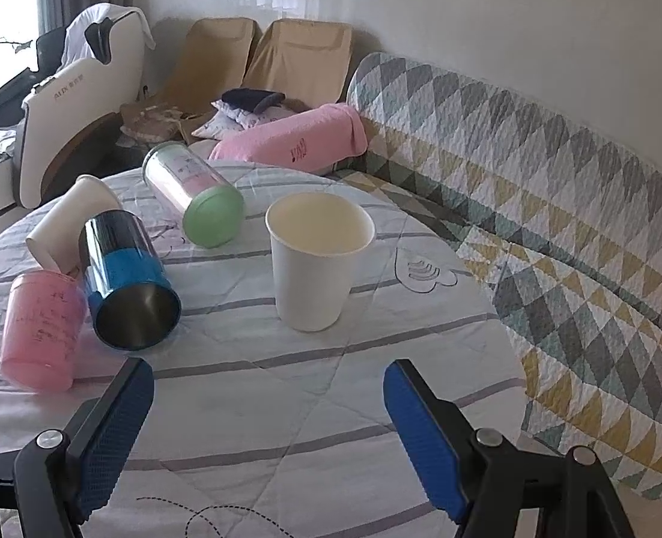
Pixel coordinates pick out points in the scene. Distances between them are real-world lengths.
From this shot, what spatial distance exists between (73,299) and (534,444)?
95.8 centimetres

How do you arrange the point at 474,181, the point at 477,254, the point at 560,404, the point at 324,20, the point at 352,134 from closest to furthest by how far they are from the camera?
the point at 560,404, the point at 477,254, the point at 474,181, the point at 352,134, the point at 324,20

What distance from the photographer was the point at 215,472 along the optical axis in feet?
0.597

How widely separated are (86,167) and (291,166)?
3.907 feet

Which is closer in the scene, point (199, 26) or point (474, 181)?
point (474, 181)

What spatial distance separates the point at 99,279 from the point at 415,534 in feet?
0.845

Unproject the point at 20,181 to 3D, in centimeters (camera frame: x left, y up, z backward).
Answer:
(130.2, 38.5, -113.2)

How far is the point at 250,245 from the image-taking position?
35.2cm

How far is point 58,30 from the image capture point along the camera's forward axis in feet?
4.629

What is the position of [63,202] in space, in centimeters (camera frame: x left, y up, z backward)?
(24.5, 6.3, -27.4)

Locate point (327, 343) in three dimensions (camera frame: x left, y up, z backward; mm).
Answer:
(2, -55, -272)

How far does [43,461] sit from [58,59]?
2472mm

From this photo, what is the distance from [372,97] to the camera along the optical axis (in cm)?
124.8

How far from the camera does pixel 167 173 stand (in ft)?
1.104

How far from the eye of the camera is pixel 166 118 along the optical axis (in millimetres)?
1580

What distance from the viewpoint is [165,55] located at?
1.964 meters

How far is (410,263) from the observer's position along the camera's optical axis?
1.174 feet

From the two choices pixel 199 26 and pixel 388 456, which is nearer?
pixel 388 456

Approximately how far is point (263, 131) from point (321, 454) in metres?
0.966

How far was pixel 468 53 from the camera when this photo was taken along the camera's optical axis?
1145 mm

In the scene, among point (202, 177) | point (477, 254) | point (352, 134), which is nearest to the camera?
point (202, 177)

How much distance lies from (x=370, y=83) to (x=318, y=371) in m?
1.258

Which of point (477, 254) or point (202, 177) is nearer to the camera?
point (202, 177)
